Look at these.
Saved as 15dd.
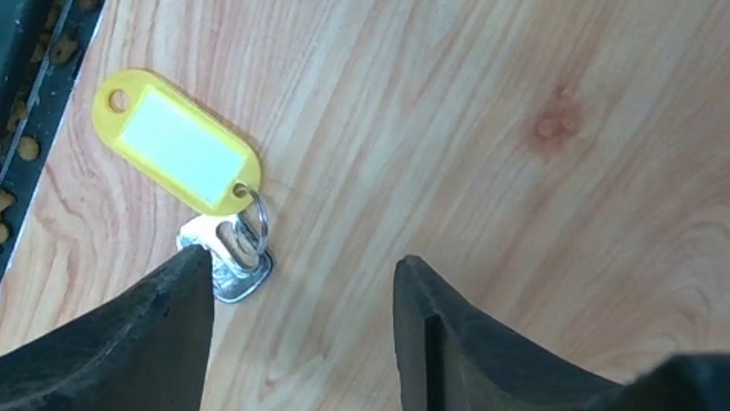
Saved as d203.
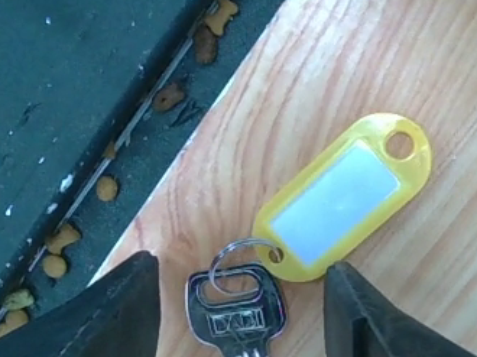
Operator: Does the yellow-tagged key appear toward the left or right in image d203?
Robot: right
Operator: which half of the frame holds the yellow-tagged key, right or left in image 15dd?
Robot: left
